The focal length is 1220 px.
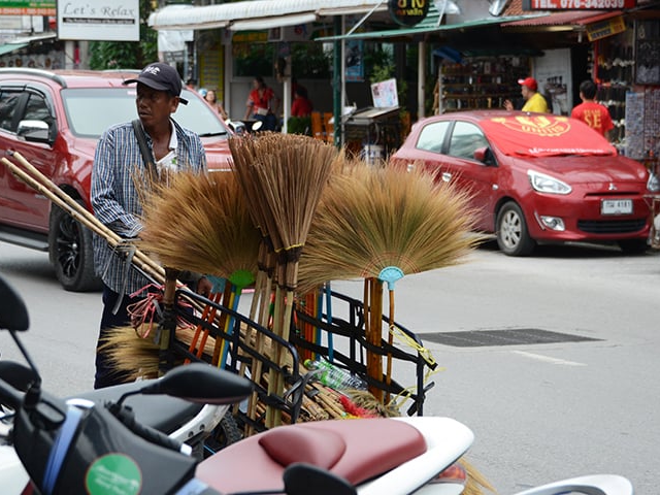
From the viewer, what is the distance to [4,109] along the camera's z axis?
12.0m

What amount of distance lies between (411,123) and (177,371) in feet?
67.6

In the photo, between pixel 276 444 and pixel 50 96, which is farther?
pixel 50 96

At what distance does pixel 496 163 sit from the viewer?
1403 centimetres

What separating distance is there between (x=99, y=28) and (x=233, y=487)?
26.3 m

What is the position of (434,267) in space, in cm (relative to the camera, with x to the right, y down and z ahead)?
(37, 7, 433)

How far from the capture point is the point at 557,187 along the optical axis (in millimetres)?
13314

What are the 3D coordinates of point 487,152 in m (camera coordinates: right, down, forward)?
(1.82, -1.11, 14.15)

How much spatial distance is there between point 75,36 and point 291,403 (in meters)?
24.7

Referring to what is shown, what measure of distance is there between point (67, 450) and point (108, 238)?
8.38 feet

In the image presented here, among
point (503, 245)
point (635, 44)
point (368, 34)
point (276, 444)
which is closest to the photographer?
point (276, 444)

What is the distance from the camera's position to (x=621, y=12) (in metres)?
16.6

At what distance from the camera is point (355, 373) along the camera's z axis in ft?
14.8

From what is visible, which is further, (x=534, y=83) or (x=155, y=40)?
(x=155, y=40)

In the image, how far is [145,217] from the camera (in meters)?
4.38

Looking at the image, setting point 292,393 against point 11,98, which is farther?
point 11,98

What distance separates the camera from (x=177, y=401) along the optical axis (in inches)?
103

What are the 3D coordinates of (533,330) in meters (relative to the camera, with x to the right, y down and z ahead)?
(1.53, 0.62, 9.17)

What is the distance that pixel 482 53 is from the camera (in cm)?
1992

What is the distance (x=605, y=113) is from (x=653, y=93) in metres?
1.78

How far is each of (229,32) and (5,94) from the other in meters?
15.7

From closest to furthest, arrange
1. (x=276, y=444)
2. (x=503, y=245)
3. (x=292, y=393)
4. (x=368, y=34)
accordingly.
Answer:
1. (x=276, y=444)
2. (x=292, y=393)
3. (x=503, y=245)
4. (x=368, y=34)

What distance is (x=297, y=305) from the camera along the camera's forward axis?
15.1 ft
